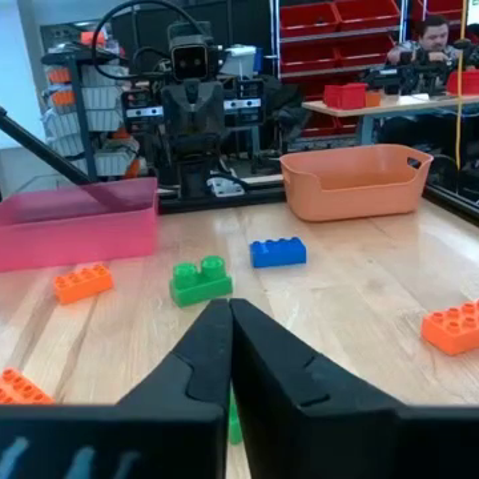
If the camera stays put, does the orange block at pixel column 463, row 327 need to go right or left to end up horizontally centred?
left
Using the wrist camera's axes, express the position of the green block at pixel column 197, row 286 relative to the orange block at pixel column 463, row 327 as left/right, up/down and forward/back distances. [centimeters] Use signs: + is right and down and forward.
(-20.6, -2.1, 11.3)
